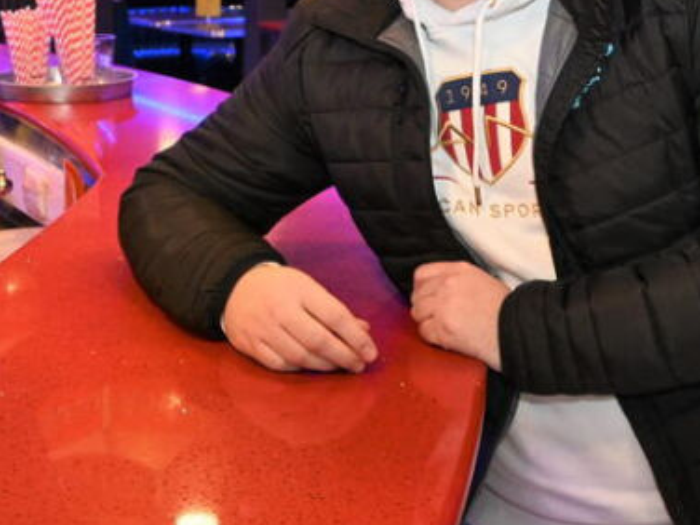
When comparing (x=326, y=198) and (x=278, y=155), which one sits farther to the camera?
(x=326, y=198)

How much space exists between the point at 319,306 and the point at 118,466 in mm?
255

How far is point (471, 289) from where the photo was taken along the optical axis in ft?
3.62

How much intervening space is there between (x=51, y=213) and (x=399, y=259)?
1.39 meters

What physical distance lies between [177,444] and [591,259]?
48 cm

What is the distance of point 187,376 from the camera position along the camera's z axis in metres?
1.02

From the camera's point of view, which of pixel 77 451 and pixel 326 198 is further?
pixel 326 198

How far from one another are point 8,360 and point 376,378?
1.08ft

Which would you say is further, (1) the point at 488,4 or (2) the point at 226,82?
(2) the point at 226,82

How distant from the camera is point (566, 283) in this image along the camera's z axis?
1.10 metres

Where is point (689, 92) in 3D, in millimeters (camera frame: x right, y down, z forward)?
(312, -159, 1117)

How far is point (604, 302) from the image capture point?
107cm

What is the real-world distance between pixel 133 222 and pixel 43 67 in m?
1.72

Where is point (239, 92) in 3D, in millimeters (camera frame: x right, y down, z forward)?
(-128, -196, 1329)

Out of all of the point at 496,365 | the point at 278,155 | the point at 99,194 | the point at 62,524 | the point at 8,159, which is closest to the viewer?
the point at 62,524

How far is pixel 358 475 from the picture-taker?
860 millimetres

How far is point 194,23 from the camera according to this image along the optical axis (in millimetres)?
7347

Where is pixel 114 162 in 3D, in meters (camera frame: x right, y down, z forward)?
(-0.42, -0.18, 2.03)

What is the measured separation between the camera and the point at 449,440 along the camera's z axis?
0.93 meters

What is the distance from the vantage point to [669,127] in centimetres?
113

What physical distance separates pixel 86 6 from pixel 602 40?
1930mm

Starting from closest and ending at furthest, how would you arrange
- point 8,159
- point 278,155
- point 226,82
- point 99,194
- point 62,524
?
point 62,524 → point 278,155 → point 99,194 → point 8,159 → point 226,82

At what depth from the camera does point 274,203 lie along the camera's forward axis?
1.33 metres
